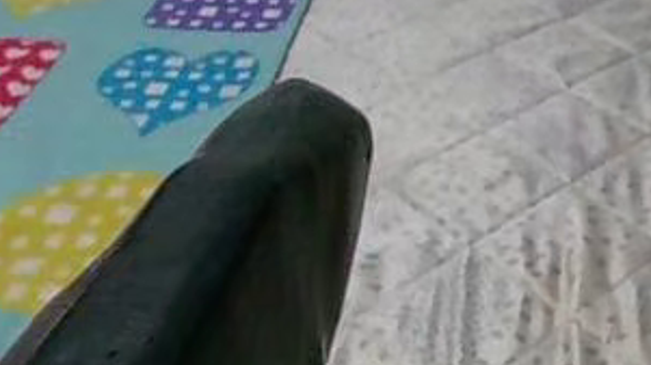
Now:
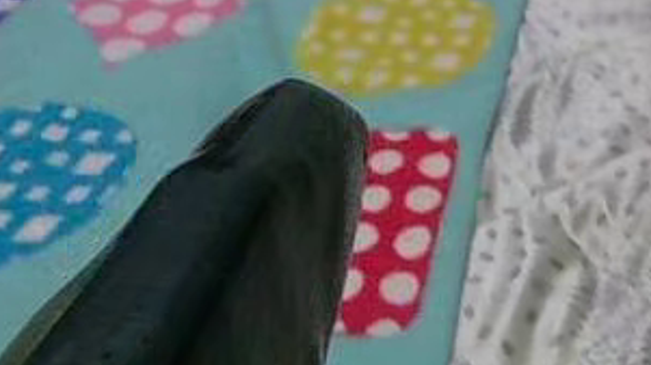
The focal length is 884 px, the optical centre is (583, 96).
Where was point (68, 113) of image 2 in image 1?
out of view
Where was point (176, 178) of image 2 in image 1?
on the gripper
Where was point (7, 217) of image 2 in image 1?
out of view
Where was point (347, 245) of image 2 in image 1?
on the gripper
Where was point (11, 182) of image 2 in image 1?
out of view
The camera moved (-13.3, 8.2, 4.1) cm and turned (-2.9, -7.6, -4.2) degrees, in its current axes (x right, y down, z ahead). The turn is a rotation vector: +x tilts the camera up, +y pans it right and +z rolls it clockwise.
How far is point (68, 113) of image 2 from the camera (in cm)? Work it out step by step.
In image 1: out of view, so can't triangulate
Estimated depth ≈ 51.8 cm
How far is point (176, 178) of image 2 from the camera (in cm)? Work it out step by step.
In image 1: it moves with the camera, so can't triangulate
Estimated depth ≈ 7.3 cm
